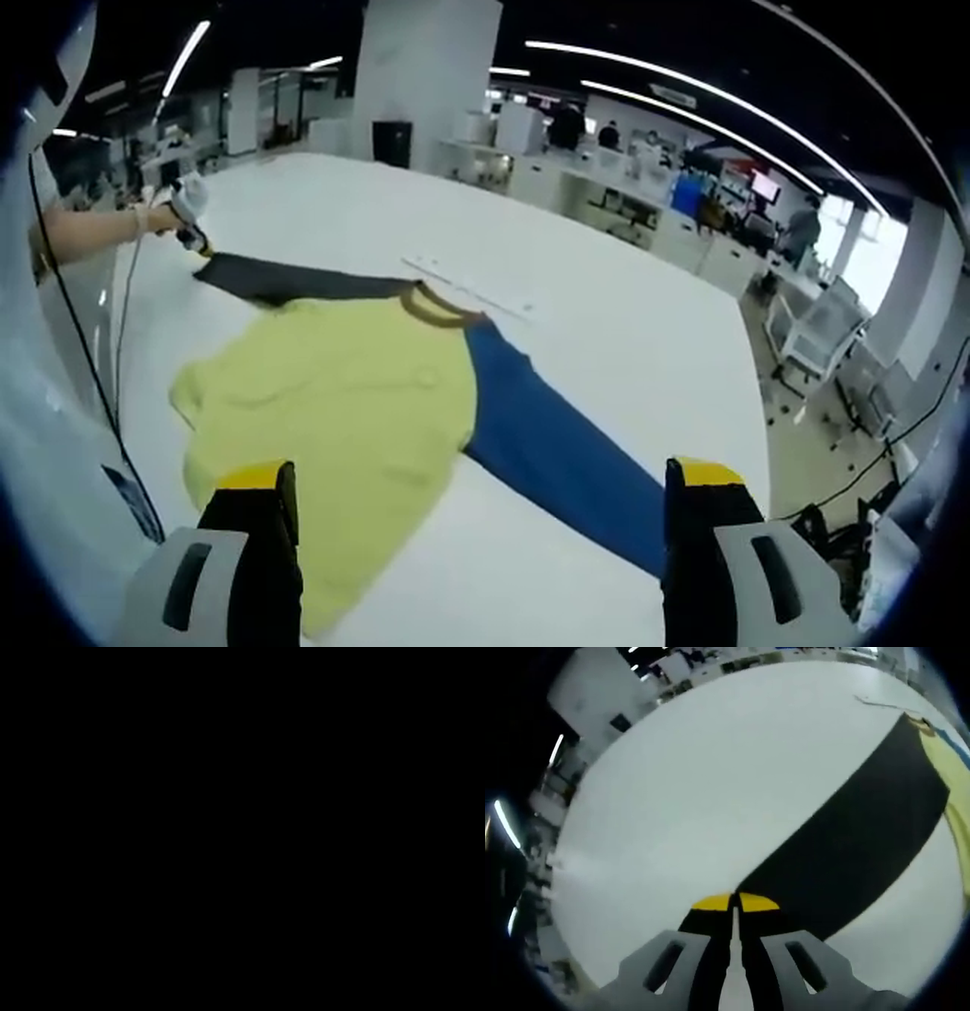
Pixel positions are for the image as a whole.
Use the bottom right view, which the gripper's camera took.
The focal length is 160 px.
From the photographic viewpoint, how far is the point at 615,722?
135.2cm

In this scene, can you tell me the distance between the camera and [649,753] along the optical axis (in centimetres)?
33.0

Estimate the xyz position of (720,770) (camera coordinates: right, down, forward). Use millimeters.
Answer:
(-16, -69, 202)

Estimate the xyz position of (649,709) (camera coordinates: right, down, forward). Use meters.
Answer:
(-1.261, -1.726, 1.698)

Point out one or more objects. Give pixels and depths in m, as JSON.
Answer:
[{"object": "white table", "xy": [698, 782], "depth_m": 0.208}]

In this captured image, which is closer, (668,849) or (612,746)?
(668,849)

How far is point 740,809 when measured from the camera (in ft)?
0.543

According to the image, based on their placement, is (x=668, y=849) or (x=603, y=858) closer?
(x=668, y=849)

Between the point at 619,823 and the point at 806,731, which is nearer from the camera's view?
the point at 806,731

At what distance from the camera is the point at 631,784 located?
0.294 m

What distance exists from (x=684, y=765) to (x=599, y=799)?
360 mm

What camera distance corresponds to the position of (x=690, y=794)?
203mm

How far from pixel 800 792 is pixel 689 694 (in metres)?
0.703

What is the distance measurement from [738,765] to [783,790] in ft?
0.236

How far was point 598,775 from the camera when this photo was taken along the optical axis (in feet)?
1.738

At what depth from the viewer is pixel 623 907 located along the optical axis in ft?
0.544

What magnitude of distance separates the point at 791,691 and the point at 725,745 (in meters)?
0.239

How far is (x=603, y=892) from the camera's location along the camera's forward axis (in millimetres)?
193
